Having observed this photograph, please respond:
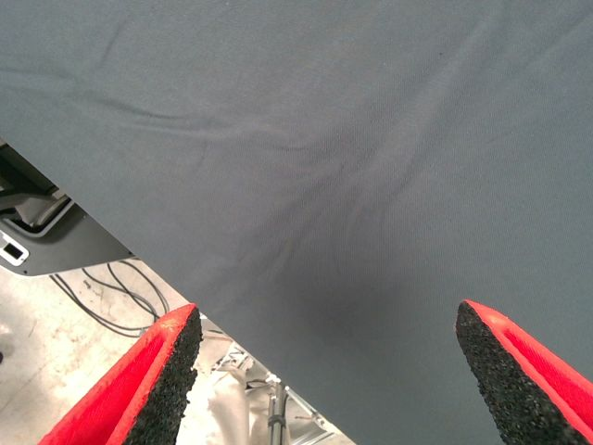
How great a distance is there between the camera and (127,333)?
54.02 inches

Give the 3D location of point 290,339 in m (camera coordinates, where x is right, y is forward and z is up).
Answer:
(-0.006, 0.273, -0.085)

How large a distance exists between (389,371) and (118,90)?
0.276 meters

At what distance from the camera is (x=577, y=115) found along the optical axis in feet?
0.713

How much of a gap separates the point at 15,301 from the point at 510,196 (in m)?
1.643

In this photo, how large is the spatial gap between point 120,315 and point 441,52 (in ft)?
4.709

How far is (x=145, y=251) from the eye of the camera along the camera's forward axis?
0.245 metres

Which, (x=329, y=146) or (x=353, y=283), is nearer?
(x=329, y=146)

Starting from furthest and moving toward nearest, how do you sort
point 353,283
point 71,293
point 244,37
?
point 71,293, point 353,283, point 244,37

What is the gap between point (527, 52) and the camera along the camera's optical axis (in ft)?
0.668

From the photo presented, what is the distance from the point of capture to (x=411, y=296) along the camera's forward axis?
0.262 metres

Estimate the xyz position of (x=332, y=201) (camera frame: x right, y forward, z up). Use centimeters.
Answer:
(2.2, 23.5, 1.8)

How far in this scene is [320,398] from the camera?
29.2 cm

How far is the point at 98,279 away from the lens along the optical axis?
1289mm

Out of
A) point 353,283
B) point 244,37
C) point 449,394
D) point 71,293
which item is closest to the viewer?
point 244,37

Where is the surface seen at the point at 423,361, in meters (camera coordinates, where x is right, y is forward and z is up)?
(0.100, 0.283, -0.105)

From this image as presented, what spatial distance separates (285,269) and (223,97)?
11.9cm

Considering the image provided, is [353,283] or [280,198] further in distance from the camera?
[353,283]

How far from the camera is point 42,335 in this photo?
4.509ft

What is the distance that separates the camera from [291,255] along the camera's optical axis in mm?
248

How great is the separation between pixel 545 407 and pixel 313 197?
180 mm

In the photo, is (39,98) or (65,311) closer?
(39,98)
